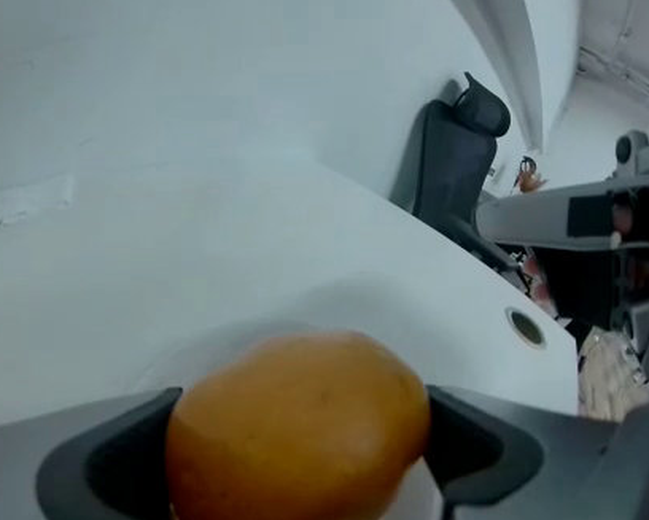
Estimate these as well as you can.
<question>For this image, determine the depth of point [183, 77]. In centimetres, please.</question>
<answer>It's 27.3 cm away.</answer>
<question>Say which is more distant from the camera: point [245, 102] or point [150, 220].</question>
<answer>The farther one is point [245, 102].</answer>
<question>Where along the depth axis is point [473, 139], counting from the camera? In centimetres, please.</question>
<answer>Roughly 79.9 cm.</answer>
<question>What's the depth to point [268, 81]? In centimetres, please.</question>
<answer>Roughly 36.1 cm.</answer>
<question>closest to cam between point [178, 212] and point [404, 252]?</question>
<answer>Point [178, 212] is the nearer one.</answer>
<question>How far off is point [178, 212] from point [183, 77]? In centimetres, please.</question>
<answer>Best guess: 22.8 cm.</answer>
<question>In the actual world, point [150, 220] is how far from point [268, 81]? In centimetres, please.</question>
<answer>It comes to 32.1 cm.</answer>
